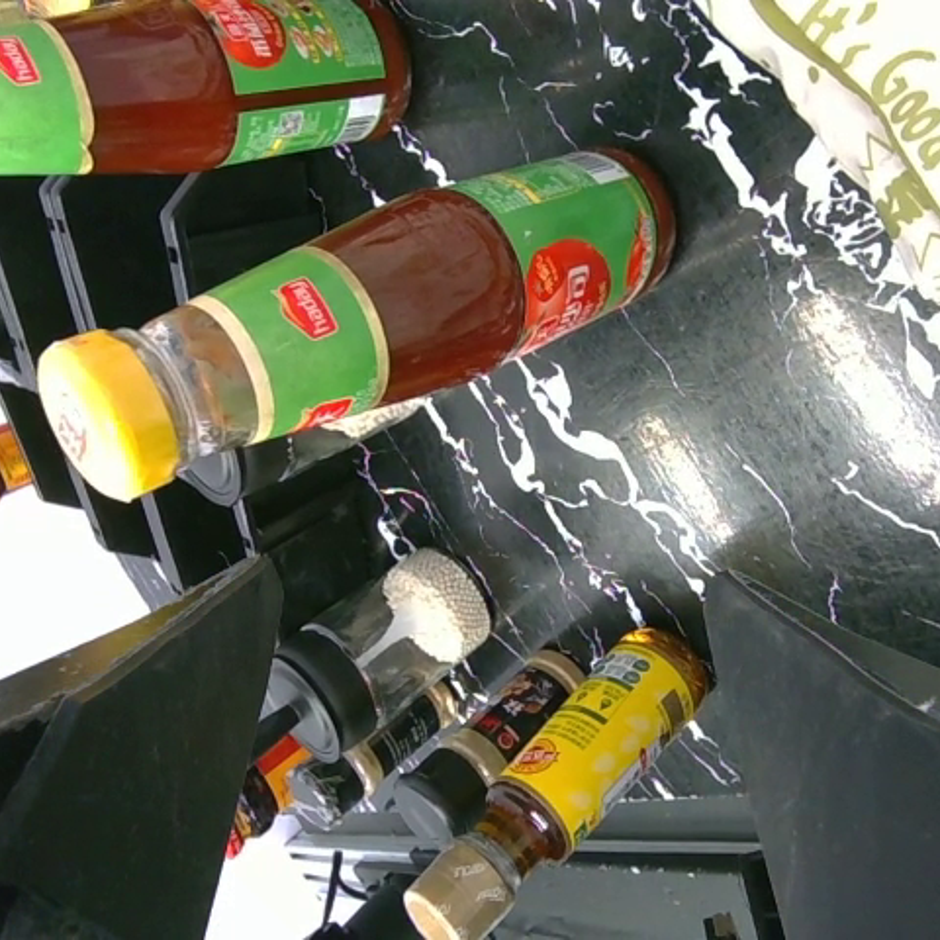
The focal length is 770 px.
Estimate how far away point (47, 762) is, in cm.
7.2
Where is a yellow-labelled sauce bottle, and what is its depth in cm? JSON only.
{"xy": [645, 690], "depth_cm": 30.6}
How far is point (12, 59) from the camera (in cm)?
20.6
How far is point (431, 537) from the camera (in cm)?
42.7
